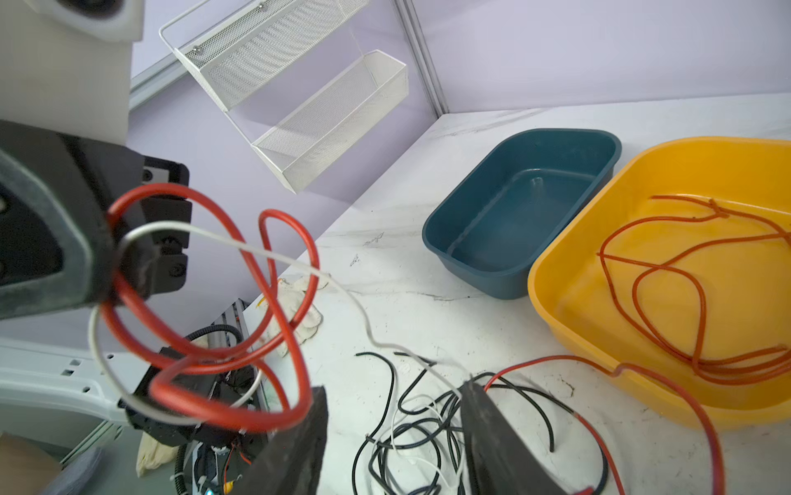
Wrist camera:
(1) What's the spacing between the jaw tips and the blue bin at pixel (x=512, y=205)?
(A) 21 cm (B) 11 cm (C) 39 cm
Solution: (C)
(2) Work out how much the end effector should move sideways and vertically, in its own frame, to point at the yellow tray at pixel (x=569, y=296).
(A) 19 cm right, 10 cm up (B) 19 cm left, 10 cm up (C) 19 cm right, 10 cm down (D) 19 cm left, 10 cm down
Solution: (C)
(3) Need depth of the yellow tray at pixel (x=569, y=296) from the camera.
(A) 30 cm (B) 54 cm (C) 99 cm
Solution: (A)
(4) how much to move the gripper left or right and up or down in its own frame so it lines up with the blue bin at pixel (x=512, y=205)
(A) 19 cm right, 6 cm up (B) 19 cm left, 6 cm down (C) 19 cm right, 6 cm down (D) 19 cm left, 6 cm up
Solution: (C)
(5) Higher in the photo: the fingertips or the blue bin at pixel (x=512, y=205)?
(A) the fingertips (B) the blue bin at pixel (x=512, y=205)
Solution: (B)
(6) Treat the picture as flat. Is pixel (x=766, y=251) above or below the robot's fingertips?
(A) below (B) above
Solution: (B)
